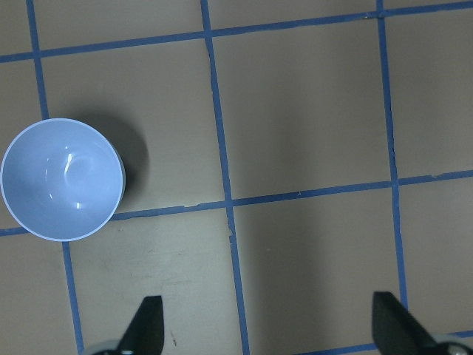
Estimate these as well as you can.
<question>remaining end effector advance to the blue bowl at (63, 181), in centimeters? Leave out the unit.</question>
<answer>32.0</answer>
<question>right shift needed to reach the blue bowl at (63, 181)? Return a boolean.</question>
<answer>false</answer>
